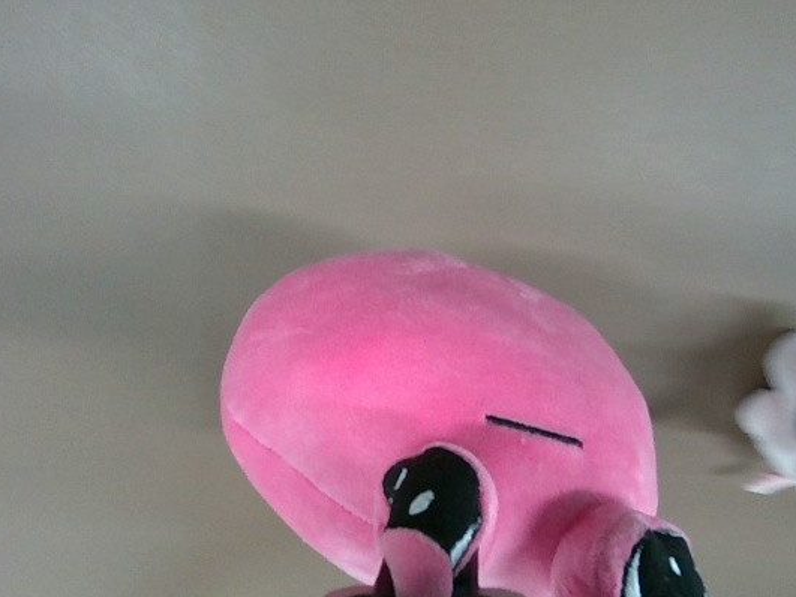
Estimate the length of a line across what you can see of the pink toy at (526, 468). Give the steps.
True size ≈ 12.8 cm
Edges: (311, 545), (649, 425)
Apparent size = √((649 − 311)² + (545 − 425)²) = 359 px
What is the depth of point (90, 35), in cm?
34.5
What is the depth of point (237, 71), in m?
0.361
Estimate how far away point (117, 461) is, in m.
0.451
